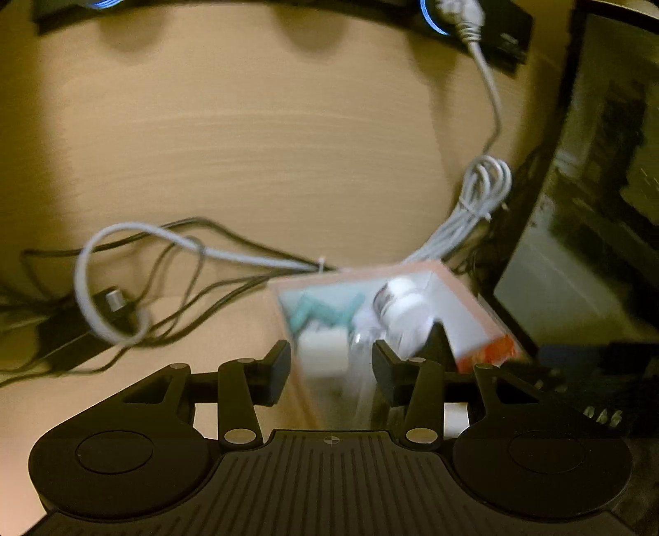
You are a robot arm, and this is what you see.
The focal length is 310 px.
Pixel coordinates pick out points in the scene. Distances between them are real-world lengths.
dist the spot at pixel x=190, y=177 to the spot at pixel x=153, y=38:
132 millimetres
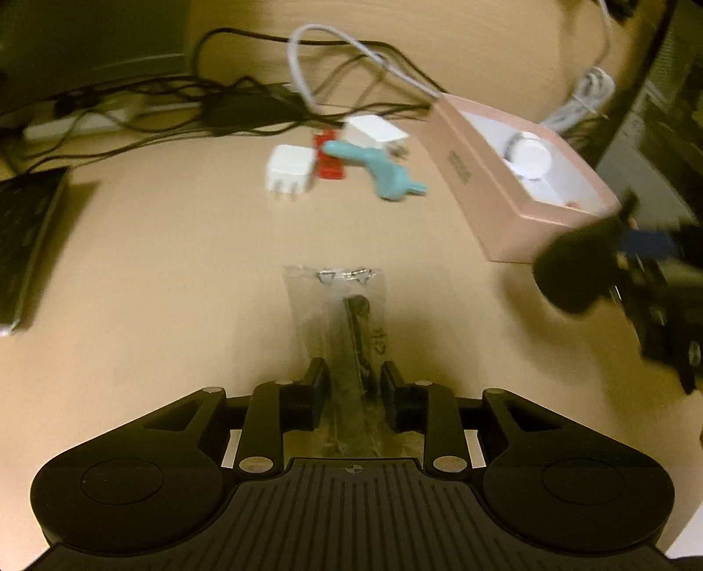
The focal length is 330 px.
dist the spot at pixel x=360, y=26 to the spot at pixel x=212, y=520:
427 millimetres
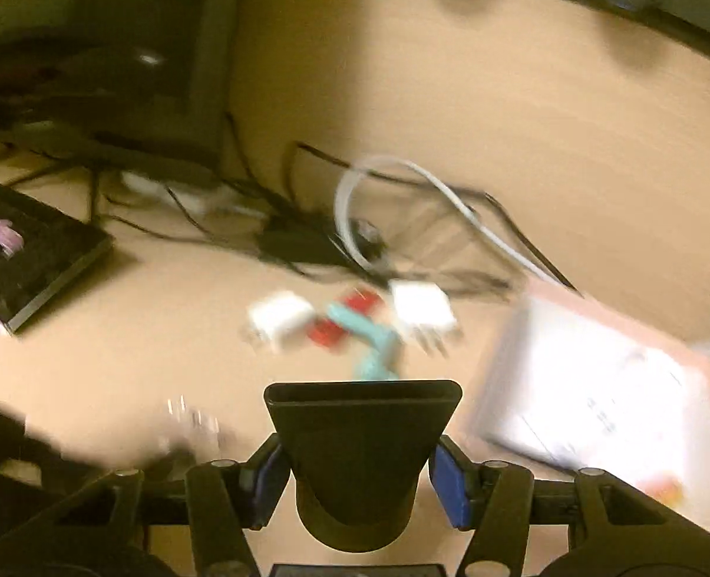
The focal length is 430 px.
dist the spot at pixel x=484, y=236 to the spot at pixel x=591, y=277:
111 millimetres
